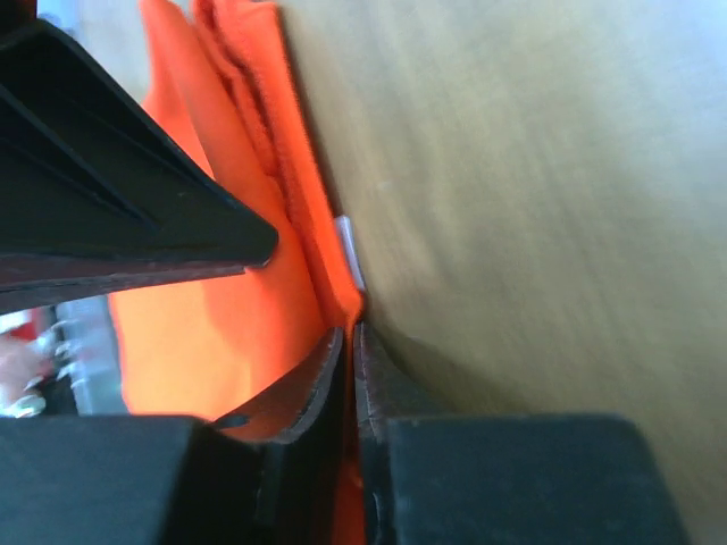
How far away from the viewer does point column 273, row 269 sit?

The camera is separated from point column 273, row 269 by 0.148 m.

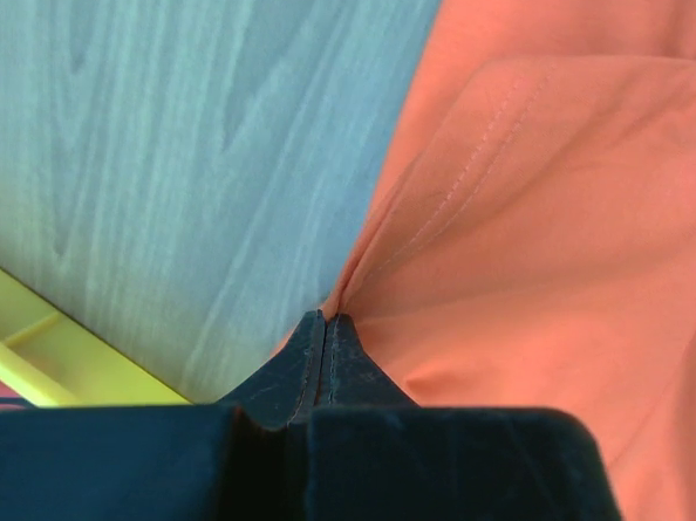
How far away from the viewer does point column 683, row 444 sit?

The camera is separated from point column 683, row 444 by 0.190 m.

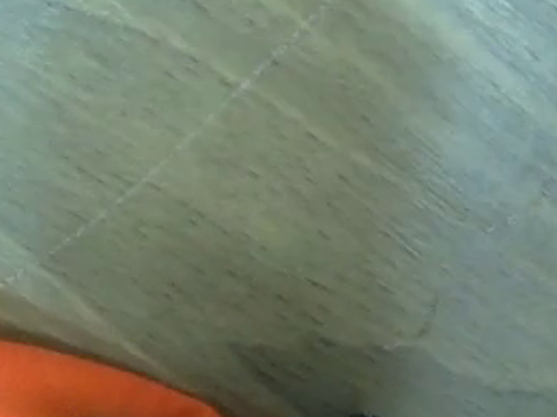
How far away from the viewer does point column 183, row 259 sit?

The camera is separated from point column 183, row 259 by 0.139 m.

